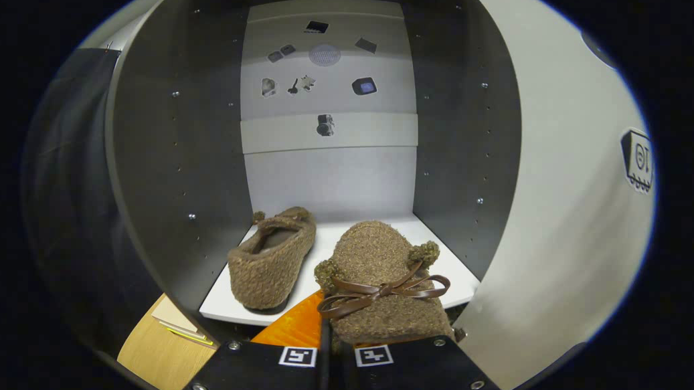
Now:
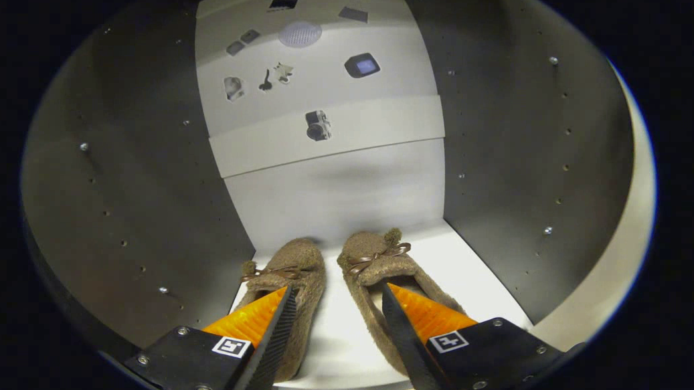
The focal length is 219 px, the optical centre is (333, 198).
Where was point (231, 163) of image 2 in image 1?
[253, 143]
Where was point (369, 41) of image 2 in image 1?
[373, 68]
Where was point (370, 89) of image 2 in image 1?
[367, 104]
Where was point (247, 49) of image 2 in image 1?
[284, 59]
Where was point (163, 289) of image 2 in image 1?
[192, 215]
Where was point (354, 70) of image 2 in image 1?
[358, 89]
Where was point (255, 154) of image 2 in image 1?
[275, 139]
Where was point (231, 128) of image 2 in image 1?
[260, 117]
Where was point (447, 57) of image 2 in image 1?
[427, 85]
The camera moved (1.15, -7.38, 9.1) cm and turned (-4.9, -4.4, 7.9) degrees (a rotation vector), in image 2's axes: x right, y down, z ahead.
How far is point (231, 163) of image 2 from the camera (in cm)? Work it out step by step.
Same point in image 1: (253, 143)
Lens distortion: too large to triangulate
Depth by eye ≈ 29.2 cm
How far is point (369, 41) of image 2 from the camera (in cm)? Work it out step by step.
Same point in image 1: (373, 68)
Lens distortion: too large to triangulate
Depth by eye ≈ 22.6 cm
